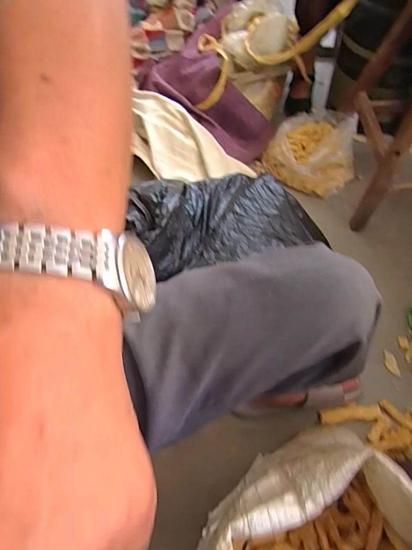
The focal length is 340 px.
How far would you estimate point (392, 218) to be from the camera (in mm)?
892

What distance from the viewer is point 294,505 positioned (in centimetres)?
33.9

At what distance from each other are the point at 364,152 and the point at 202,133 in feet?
1.672

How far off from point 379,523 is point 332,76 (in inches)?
49.57

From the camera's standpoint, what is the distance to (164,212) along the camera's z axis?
0.649 meters

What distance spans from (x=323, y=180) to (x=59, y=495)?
3.213 feet

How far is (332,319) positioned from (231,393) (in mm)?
126

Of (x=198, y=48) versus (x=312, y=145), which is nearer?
(x=312, y=145)

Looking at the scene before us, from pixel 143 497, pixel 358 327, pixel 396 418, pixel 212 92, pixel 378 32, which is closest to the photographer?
pixel 143 497

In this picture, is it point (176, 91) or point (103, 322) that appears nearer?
point (103, 322)

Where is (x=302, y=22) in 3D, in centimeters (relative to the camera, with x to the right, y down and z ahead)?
(28.8, -75.2, 101.0)

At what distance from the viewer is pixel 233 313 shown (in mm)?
314

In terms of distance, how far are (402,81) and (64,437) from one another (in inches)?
44.60

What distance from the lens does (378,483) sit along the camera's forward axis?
36.9 centimetres

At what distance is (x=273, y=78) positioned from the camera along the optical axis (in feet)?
3.400

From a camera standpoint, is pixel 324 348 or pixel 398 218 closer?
pixel 324 348

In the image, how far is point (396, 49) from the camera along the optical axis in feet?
2.546

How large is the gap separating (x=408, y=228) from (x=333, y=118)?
400mm

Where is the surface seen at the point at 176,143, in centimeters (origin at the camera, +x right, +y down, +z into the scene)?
(-8.3, -37.0, 95.4)

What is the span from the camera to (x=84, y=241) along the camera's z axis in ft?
0.453

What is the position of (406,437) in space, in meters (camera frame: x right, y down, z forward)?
(0.393, 0.316, 0.661)

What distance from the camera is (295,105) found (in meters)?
1.174

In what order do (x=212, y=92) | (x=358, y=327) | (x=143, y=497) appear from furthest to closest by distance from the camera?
1. (x=212, y=92)
2. (x=358, y=327)
3. (x=143, y=497)
